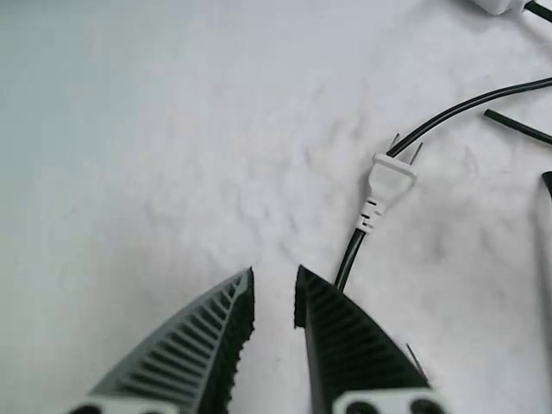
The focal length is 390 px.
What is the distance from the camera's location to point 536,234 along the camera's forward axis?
0.551 feet

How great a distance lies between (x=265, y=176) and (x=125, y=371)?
0.142 m

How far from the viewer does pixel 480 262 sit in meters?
0.170

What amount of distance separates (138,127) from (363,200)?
5.98 inches

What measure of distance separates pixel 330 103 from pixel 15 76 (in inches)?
10.03

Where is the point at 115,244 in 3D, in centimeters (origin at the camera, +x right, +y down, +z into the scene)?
(-9.2, 2.1, 22.2)

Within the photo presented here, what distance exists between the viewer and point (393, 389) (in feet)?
0.261

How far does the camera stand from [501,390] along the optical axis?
0.495ft

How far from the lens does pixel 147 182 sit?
0.233 meters

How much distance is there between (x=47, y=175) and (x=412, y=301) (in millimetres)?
234

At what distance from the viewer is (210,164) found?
0.740 ft

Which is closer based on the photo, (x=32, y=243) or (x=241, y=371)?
(x=241, y=371)

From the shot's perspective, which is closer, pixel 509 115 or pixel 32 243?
pixel 509 115

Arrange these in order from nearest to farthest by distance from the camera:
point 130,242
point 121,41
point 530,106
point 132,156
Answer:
1. point 530,106
2. point 130,242
3. point 132,156
4. point 121,41

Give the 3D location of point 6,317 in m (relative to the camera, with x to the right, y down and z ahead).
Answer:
(-0.155, 0.063, 0.224)

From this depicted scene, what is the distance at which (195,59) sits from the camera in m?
0.260

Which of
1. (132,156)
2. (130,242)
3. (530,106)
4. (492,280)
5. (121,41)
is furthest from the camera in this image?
(121,41)

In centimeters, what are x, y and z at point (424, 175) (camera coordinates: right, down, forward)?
(7.2, -1.6, 19.0)

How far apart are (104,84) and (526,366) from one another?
29.1 centimetres

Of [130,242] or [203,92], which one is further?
[203,92]

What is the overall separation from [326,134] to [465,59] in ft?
0.272

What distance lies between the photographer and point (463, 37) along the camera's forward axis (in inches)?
8.37

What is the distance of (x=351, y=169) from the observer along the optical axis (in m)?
0.202
